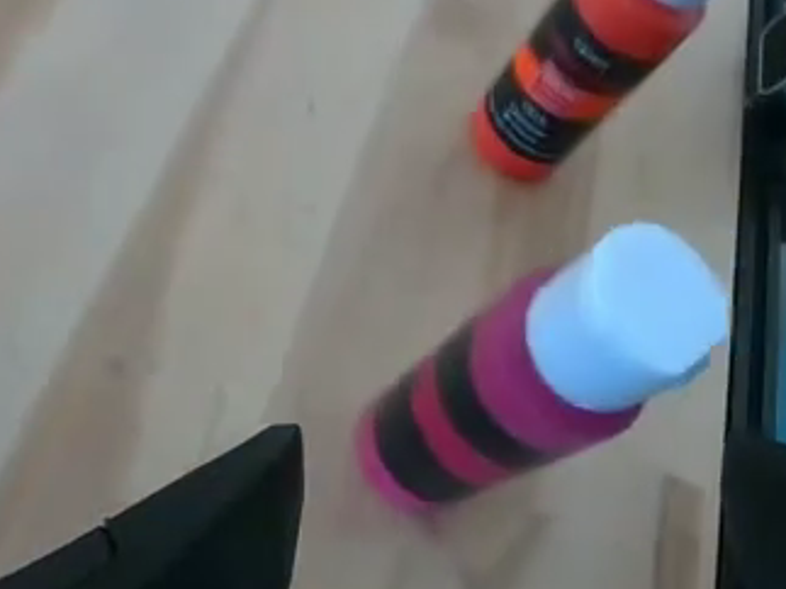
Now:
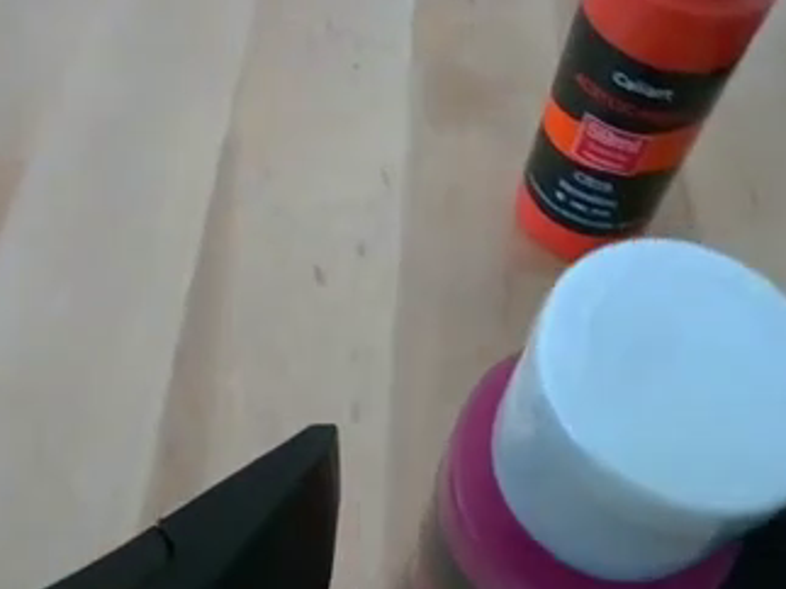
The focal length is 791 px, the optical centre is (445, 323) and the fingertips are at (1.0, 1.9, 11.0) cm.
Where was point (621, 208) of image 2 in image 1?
[547, 141]
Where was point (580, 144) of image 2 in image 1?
[535, 82]
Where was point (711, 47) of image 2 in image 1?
[646, 45]
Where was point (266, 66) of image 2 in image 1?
out of view
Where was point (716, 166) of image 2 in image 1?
[623, 134]
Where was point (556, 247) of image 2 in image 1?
[492, 155]
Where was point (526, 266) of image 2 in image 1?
[466, 163]
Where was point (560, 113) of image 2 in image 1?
[529, 54]
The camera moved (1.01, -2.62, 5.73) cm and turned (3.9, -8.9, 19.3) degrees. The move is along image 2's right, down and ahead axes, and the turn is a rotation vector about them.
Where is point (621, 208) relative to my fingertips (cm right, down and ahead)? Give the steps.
Match in image 1: (547, 141)
Lens distortion: small
Corrected for the turn = (547, 141) rotated by (-3.9, 8.9, -19.3) degrees = (612, 148)
Parallax in y = 148 − 208 = -60 px
Pixels from centre = 148 − 323 = -175 px
Depth = (focal length × move down − pixels from centre × move ahead) / parallax = (791 × (-2.62) − (-175) × 5.73) / (-60) = (-2072.42 − (-1002.75)) / (-60) = -1069.67 / (-60) = 17.8 cm
Right of the camera = (x − centre x) × depth / focal length = (621 − 445) × 17.8 / 791 = 4.0 cm
Down from the camera = (y − centre y) × depth / focal length = (208 − 323) × 17.8 / 791 = -2.6 cm
From the fingertips = (right, down, depth) − fingertips = (4.0, -2.6, 17.8) − (1.0, 1.9, 11.0) = (3.0, -4.5, 6.8) cm
Between the fingers? no
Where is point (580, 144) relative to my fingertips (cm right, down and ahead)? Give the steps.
Match in image 1: (535, 82)
Lens distortion: small
Corrected for the turn = (535, 82) rotated by (-3.9, 8.9, -19.3) degrees = (580, 98)
Parallax in y = 98 − 144 = -46 px
Pixels from centre = 98 − 323 = -225 px
Depth = (focal length × move down − pixels from centre × move ahead) / parallax = (791 × (-2.62) − (-225) × 5.73) / (-46) = (-2072.42 − (-1289.25)) / (-46) = -783.17 / (-46) = 17.0 cm
Right of the camera = (x − centre x) × depth / focal length = (580 − 445) × 17.0 / 791 = 2.9 cm
Down from the camera = (y − centre y) × depth / focal length = (144 − 323) × 17.0 / 791 = -3.8 cm
From the fingertips = (right, down, depth) − fingertips = (2.9, -3.8, 17.0) − (1.0, 1.9, 11.0) = (1.9, -5.7, 6.0) cm
Between the fingers? no
